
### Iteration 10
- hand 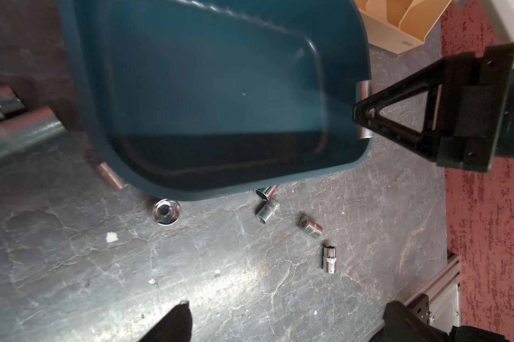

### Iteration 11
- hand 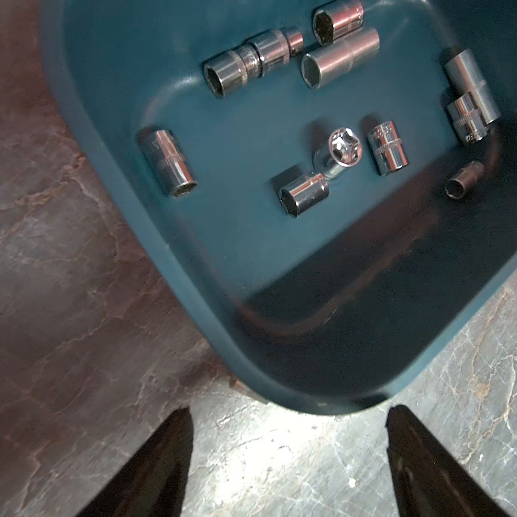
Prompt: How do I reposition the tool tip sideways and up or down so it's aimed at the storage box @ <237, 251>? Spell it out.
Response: left by one inch and up by one inch

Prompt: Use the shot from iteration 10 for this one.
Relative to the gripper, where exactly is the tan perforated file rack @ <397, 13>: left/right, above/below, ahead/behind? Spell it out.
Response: right by six inches, up by six inches and forward by thirteen inches

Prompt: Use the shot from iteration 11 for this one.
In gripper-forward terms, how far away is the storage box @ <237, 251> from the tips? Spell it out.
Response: three inches

